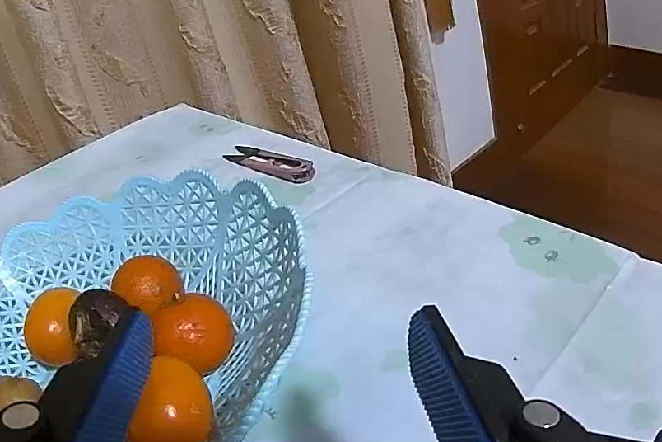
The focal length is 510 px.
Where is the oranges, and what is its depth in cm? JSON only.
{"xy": [191, 333], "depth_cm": 19.8}
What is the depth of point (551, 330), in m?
0.178
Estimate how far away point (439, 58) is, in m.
1.232
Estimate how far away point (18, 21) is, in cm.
59.4
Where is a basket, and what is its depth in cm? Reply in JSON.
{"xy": [199, 218], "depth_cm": 26.4}
